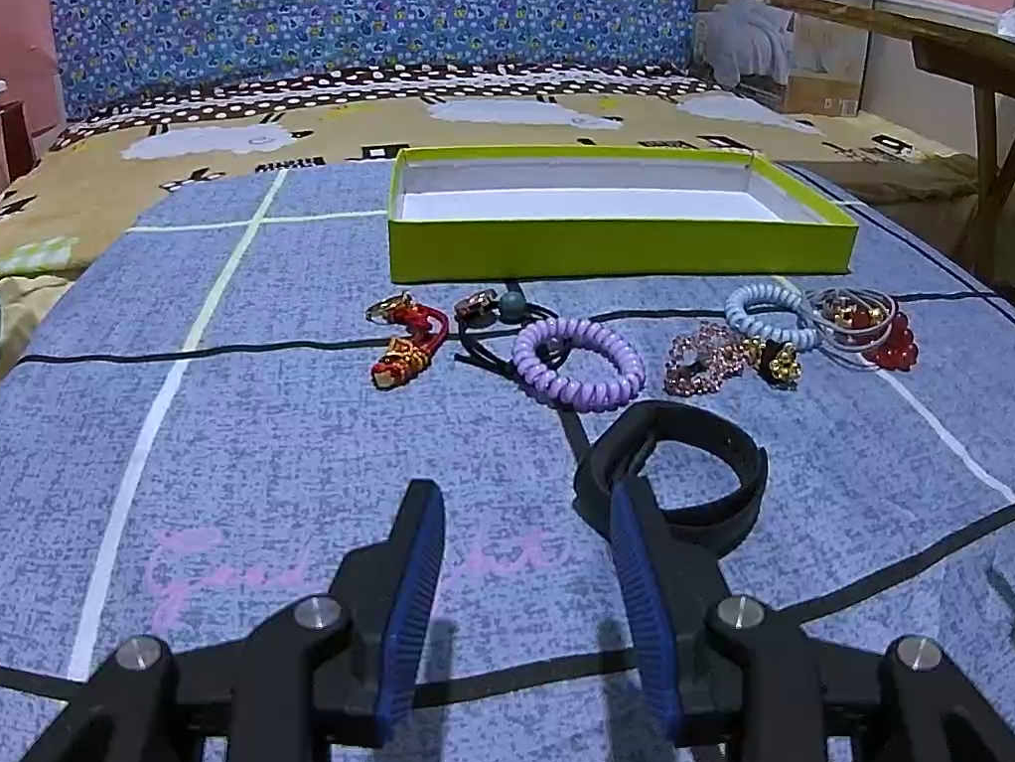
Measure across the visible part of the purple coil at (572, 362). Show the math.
Actual span ≈ 5.1 cm
Edge pixels: (512, 348), (644, 379)
Span in pixels = sqrt((644 - 512)^2 + (379 - 348)^2) = 136 px
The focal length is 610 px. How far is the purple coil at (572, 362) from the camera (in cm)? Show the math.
Distance = focal length * actual span / span in pixels = 610 * 5.1 / 136 = 22.9 cm
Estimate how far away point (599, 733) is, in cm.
11.5
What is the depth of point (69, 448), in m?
0.179
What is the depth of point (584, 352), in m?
0.257
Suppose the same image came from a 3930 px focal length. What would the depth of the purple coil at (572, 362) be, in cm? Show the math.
Distance = focal length * actual span / span in pixels = 3930 * 5.1 / 136 = 147.4 cm
